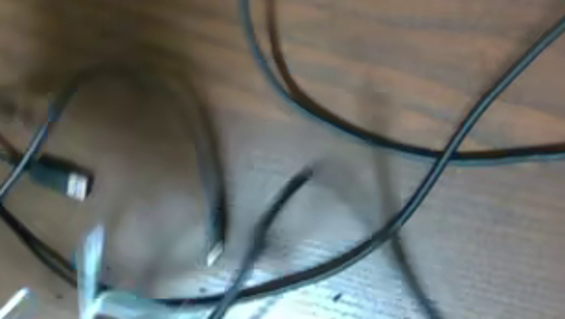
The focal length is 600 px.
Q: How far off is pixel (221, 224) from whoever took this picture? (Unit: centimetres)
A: 31.3cm
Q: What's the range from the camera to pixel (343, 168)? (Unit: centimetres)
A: 29.4cm
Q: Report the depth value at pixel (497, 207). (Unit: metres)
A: 0.278m
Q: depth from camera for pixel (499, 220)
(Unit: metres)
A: 0.278m
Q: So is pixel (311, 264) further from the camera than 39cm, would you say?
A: no
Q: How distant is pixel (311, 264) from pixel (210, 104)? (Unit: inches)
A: 3.8in
